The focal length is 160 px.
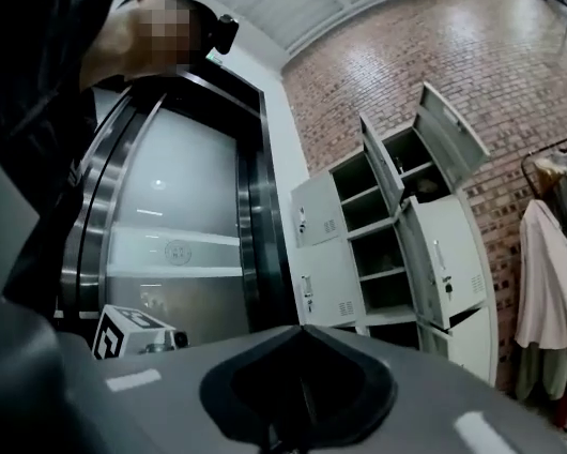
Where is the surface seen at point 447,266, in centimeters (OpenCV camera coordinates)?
(55.5, 12.1, 37.5)

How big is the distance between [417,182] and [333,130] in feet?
3.80

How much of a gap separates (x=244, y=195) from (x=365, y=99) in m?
1.57

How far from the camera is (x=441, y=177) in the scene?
24.29 inches

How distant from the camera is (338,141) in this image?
1.47 meters

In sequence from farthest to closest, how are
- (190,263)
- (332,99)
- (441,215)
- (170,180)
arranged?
(332,99) → (170,180) → (190,263) → (441,215)

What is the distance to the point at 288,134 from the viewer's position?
171.0 cm

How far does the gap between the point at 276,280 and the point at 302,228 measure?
0.36 m

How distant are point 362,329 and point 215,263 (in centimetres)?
83.8

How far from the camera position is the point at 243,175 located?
4.164 ft

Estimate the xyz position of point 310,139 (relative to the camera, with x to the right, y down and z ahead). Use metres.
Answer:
(0.292, -1.008, 1.744)

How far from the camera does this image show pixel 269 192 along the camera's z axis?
106.2cm

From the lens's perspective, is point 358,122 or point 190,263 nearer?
point 190,263

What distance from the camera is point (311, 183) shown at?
1037 mm

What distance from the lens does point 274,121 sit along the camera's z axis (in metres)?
1.60

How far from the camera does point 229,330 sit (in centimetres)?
74.3

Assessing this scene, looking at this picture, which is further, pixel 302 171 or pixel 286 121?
pixel 286 121

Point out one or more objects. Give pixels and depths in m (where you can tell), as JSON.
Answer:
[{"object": "lockers", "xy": [391, 247], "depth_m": 0.826}, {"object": "red brick wall", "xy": [474, 67]}]
